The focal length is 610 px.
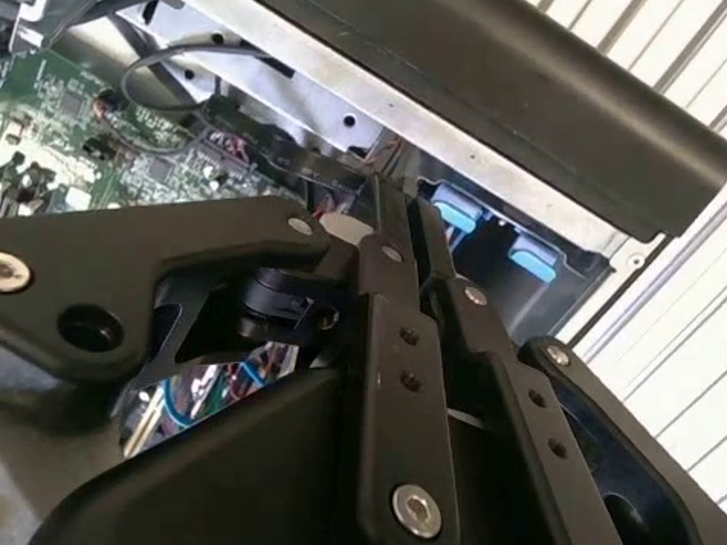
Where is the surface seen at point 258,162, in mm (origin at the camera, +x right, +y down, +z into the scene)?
(-58, -62, 338)

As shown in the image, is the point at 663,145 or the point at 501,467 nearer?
the point at 501,467

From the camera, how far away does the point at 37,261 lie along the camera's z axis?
0.074m

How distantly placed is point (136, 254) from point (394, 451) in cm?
4.4

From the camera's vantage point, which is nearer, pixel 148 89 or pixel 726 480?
pixel 148 89

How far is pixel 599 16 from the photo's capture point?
0.298 meters

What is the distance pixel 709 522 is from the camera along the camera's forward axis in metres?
0.090

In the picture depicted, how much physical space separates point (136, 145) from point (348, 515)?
12.53 inches

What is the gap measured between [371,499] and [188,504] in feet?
0.062

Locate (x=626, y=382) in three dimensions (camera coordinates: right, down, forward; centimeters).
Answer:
(17.5, 7.3, 40.0)

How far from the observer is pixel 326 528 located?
69mm

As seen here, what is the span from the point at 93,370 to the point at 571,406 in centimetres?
8.2

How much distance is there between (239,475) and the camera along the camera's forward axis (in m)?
0.070

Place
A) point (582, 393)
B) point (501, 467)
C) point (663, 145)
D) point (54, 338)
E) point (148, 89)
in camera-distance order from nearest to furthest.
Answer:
point (54, 338)
point (501, 467)
point (582, 393)
point (663, 145)
point (148, 89)

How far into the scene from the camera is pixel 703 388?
395 mm

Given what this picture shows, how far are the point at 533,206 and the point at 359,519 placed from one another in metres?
0.135

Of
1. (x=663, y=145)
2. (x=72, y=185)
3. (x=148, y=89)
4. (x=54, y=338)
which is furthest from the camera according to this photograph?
(x=72, y=185)

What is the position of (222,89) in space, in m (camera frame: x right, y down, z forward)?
(-0.077, -0.100, 0.326)

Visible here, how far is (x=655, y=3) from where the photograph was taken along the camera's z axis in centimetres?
29.3

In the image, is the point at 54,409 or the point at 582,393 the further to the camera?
the point at 582,393

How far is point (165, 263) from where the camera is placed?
86mm

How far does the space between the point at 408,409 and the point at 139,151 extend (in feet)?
1.013

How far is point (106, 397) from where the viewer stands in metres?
0.069
